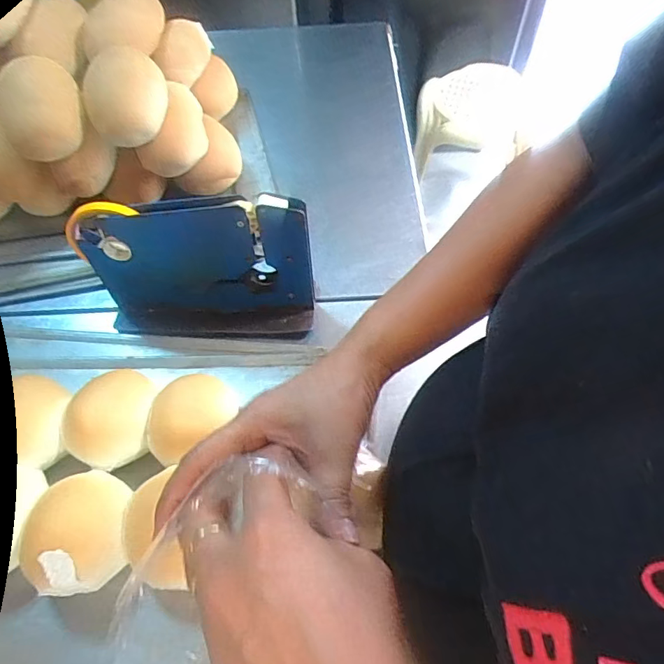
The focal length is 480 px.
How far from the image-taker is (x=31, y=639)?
377mm

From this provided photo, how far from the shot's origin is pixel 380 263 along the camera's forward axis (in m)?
0.57

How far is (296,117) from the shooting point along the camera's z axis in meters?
0.75

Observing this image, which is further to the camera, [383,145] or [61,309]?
[383,145]

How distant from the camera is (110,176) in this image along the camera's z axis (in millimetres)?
554

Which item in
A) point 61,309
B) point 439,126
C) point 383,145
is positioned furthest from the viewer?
point 439,126

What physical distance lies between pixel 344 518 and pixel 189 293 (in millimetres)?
320

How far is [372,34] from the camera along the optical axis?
79.5cm

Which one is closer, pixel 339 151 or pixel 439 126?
pixel 339 151

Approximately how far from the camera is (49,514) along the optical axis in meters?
0.37

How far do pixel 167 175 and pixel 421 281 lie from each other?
1.251 feet

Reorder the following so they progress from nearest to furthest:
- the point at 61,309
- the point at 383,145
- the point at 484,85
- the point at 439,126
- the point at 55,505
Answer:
the point at 55,505 → the point at 61,309 → the point at 383,145 → the point at 439,126 → the point at 484,85

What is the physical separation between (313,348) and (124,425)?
18.9 centimetres

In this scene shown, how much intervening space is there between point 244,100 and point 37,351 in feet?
1.50

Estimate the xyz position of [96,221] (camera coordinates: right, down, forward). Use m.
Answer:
(-0.211, -0.099, 0.432)

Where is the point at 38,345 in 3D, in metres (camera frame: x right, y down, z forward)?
(-0.310, 0.014, 0.509)

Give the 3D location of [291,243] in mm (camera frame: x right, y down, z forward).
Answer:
(-38, -82, 448)

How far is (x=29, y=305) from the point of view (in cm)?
54.4

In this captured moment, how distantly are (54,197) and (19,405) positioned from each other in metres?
0.25

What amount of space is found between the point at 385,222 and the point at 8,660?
553mm

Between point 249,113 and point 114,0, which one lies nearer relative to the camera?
point 114,0

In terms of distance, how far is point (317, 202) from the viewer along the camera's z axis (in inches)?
24.31

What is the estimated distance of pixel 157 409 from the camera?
42.4 cm
